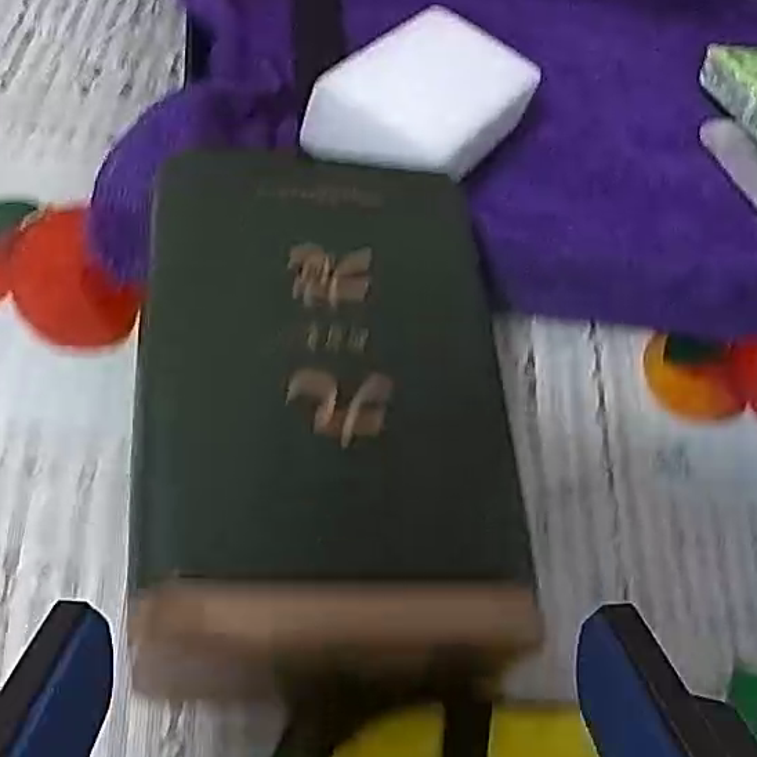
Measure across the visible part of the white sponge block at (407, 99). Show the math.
Actual span ≈ 5.7 cm
Opposite edges: (343, 61), (490, 149)
Span in the image = √((490 − 343)² + (149 − 61)²) = 171 px
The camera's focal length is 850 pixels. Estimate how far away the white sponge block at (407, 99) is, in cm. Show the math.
Depth = focal length × actual span ÷ span in the image = 850 × 5.7 ÷ 171 = 28.3 cm
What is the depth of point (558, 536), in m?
0.237
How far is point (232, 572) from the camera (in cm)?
14.7
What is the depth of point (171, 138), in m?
0.229
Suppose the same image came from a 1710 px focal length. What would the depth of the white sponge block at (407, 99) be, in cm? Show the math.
Depth = focal length × actual span ÷ span in the image = 1710 × 5.7 ÷ 171 = 57.0 cm
